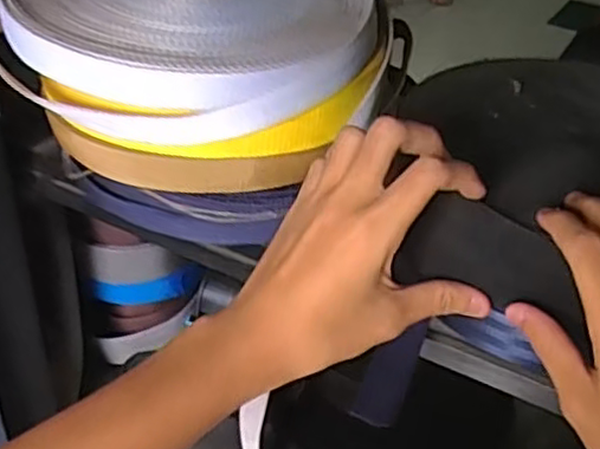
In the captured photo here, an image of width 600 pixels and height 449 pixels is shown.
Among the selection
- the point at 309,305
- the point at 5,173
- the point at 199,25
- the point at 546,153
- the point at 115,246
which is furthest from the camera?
the point at 115,246

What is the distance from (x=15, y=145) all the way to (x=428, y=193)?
0.341 meters

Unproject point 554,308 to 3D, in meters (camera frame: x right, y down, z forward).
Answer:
(0.125, 0.042, 0.360)

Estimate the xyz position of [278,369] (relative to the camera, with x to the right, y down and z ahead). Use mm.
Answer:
(-10, 66, 340)

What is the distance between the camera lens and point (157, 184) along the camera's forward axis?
0.492 meters

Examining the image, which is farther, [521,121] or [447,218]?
[521,121]

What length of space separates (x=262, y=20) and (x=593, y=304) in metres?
0.274

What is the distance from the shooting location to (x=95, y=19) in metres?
0.457

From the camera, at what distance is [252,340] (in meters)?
0.339

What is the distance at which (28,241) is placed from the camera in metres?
0.598

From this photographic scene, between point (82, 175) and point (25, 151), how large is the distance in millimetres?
73

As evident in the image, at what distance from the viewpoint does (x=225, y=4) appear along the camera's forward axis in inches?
19.22

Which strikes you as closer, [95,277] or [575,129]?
[575,129]

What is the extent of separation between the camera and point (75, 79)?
1.481ft

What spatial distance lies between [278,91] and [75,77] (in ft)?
0.396

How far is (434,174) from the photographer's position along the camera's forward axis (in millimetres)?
339

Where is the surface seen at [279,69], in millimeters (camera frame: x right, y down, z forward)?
(-11, -89, 432)

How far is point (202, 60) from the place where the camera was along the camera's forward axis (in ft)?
1.406

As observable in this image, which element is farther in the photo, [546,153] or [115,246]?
[115,246]

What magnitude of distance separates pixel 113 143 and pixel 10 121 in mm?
108

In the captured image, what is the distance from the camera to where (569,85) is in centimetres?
49.4

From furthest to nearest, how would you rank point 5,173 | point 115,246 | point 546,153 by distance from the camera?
point 115,246 > point 5,173 > point 546,153

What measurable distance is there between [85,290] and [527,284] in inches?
17.84
